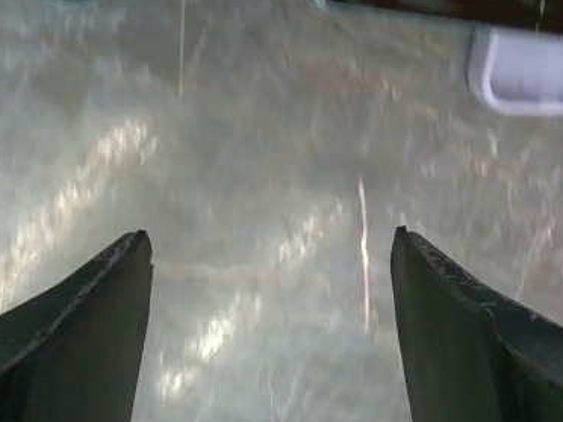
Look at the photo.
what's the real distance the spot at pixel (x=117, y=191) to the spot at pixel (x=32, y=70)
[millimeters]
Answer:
45 millimeters
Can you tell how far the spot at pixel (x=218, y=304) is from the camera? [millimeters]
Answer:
237 millimeters
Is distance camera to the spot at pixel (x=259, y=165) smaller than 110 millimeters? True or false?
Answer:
false
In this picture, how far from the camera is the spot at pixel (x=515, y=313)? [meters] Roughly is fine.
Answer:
0.10 meters
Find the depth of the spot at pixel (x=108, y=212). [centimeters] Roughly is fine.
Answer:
21 centimeters
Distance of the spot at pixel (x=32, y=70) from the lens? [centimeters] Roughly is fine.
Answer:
18 centimeters
